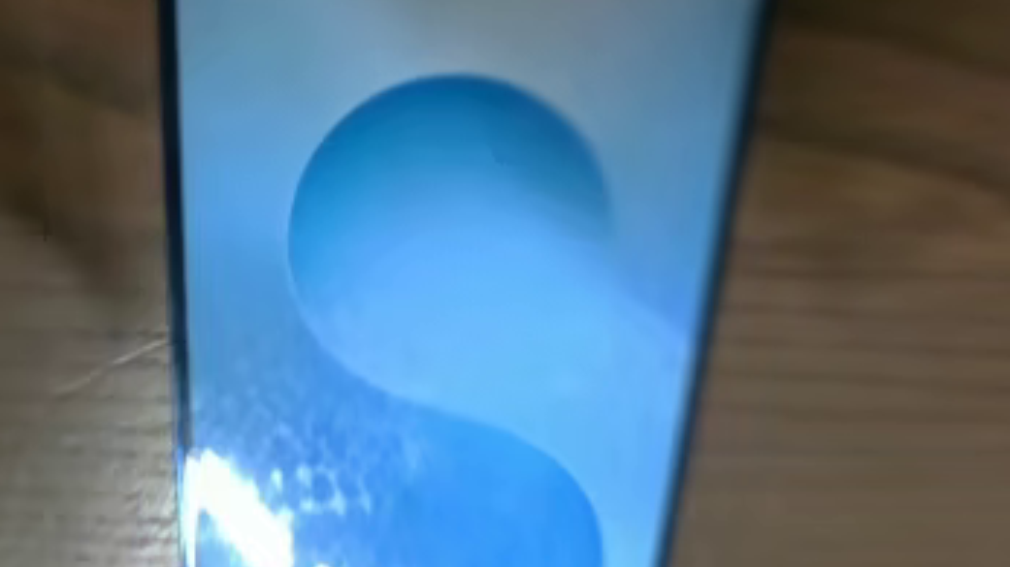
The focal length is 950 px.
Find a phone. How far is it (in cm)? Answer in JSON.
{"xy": [464, 33], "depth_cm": 11.3}
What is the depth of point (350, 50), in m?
0.113
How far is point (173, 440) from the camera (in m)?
0.143
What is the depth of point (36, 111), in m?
0.123
